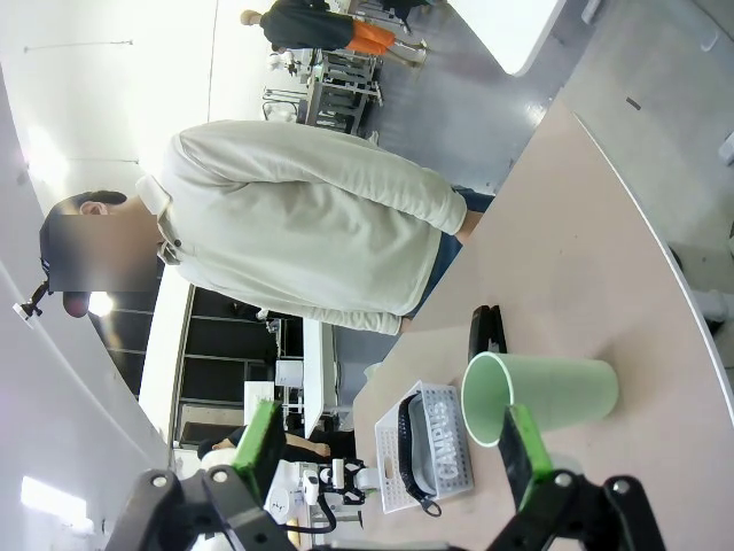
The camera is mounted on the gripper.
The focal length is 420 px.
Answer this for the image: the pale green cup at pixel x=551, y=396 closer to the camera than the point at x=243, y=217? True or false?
true
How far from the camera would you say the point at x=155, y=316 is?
About 545.2 cm.
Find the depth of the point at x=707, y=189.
About 92.7 cm from the camera.
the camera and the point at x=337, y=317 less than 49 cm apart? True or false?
false
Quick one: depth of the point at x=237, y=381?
551.6 cm.
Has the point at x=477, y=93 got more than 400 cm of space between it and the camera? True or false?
false
